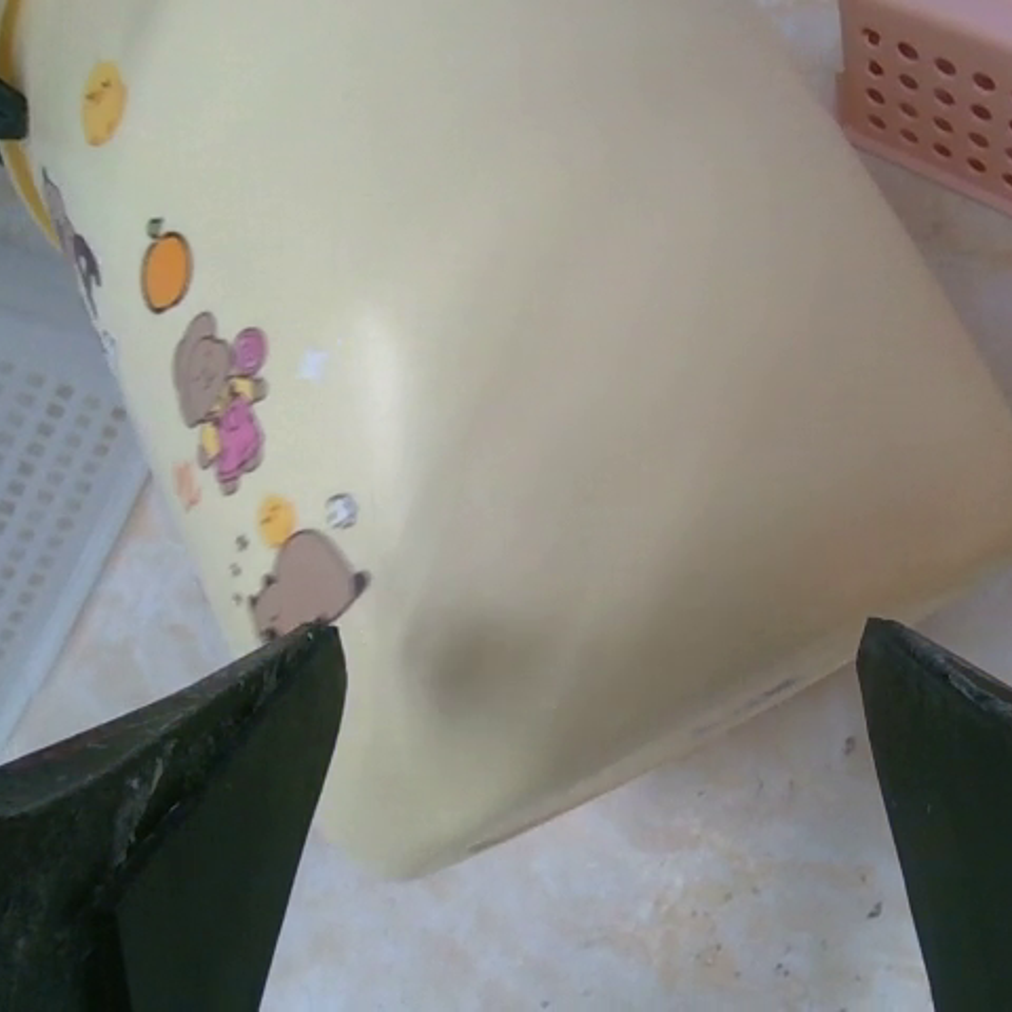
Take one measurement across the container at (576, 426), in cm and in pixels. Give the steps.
Real span ≈ 16.9 cm
Opposite edges: (154, 471), (839, 136)
Span in pixels = √((839 − 154)² + (471 − 136)²) = 763 px
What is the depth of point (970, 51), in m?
0.294
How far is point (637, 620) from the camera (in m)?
0.170
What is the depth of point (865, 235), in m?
0.184
